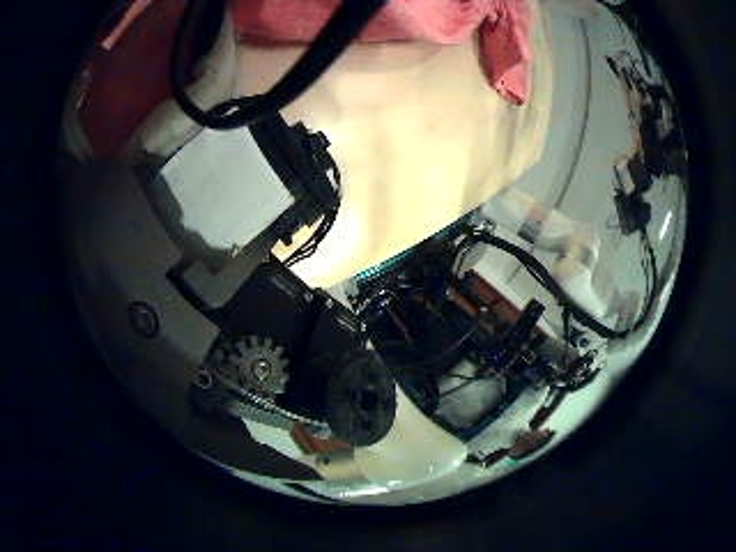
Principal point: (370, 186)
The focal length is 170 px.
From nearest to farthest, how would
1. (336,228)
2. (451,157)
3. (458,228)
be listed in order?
(336,228)
(451,157)
(458,228)

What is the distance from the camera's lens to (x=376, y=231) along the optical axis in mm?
178

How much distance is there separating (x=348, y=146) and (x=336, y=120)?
0.80 inches

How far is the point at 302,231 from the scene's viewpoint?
135 millimetres

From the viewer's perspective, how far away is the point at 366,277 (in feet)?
0.968

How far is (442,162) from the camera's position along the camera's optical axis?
0.604 ft

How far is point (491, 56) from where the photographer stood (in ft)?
0.476

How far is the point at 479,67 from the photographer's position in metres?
0.153

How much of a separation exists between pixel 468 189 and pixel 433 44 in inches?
7.84

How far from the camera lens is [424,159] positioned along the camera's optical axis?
0.552 feet

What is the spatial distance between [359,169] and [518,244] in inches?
58.07

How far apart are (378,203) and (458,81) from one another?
0.486ft

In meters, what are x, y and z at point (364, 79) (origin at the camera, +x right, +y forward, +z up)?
(-0.004, 0.108, 0.073)

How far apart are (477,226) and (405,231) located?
33.7 centimetres

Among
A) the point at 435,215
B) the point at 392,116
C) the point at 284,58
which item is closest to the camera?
the point at 284,58

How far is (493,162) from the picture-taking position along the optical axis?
25.3 cm

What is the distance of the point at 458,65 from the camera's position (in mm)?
139

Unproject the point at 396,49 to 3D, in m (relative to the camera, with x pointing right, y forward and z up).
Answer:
(0.019, 0.107, 0.102)

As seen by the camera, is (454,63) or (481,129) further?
(481,129)

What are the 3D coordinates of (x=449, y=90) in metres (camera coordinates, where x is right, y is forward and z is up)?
(0.077, 0.147, 0.093)

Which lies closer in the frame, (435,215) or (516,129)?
(435,215)

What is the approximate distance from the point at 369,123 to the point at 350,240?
110mm

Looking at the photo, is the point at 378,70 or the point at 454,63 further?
the point at 454,63
